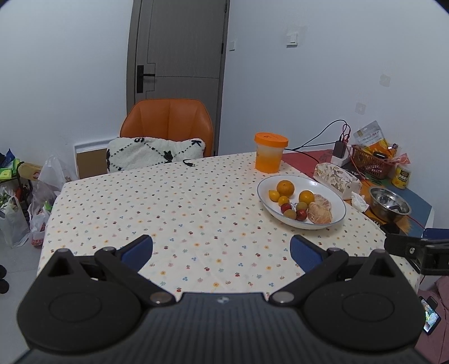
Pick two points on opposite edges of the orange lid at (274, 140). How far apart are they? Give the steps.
Real size ~ 9.8 cm
Edges: (255, 136), (288, 143)
Size in pixels = sqrt((288 - 255)**2 + (143 - 136)**2) = 34 px
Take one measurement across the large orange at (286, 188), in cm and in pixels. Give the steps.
Real size ~ 4.3 cm
Edges: (276, 186), (294, 190)
Size in pixels = sqrt((294 - 276)**2 + (190 - 186)**2) = 18 px
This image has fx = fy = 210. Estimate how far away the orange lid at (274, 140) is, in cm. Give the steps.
Depth = focal length * real size / size in pixels = 210 * 9.8 / 34 = 60.5 cm
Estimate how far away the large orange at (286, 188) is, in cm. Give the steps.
Depth = focal length * real size / size in pixels = 210 * 4.3 / 18 = 50.2 cm
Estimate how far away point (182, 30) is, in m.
1.369
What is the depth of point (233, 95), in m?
1.689
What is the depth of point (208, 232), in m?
0.369
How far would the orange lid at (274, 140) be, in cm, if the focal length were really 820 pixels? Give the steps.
Depth = focal length * real size / size in pixels = 820 * 9.8 / 34 = 236.4 cm
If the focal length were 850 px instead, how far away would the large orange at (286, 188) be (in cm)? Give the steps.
Depth = focal length * real size / size in pixels = 850 * 4.3 / 18 = 203.1 cm
